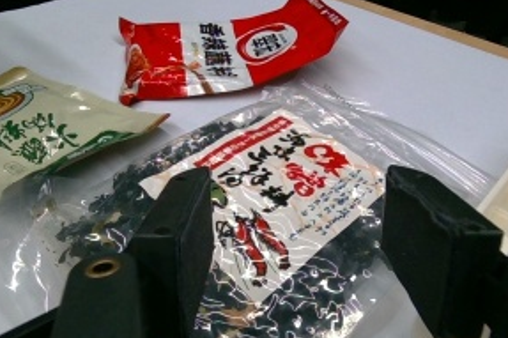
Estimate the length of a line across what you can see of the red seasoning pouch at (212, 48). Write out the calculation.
Real size ≈ 19.9 cm
Edges: (127, 64), (346, 23)
Size in the image = sqrt((346 - 127)^2 + (64 - 23)^2) = 223 px
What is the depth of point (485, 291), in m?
0.070
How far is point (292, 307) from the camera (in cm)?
17.7
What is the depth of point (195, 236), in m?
0.081
